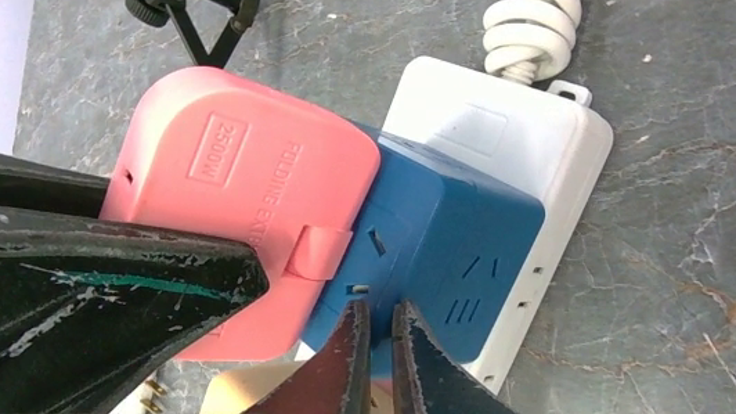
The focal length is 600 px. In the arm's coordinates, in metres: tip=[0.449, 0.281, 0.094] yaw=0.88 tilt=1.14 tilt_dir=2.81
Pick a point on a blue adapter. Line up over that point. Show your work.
Blue adapter: at (447, 225)
Going straight down, the gripper lands at: (477, 314)
Error right in the picture ~ 0.015 m, ignoring height (the point only appears left of the landing spot because of the viewpoint)
Error up in the picture ~ 0.021 m
Picture right, in the arm's axes = (cos(yaw), sin(yaw)) = (cos(0.88), sin(0.88)) = (0.637, 0.771)
Picture up, in the arm's axes = (-sin(yaw), cos(yaw)) = (-0.771, 0.637)
Move = error right * picture right + error up * picture up = 0.015 * (0.637, 0.771) + 0.021 * (-0.771, 0.637) = (-0.007, 0.025) m
New position = tip + move = (0.449, 0.281) + (-0.007, 0.025) = (0.442, 0.306) m
Length of the move = sqrt((-0.007)**2 + 0.025**2) = 0.026 m
Lined up before the move (within 0.02 m)? 0.026 >= 0.02, so no
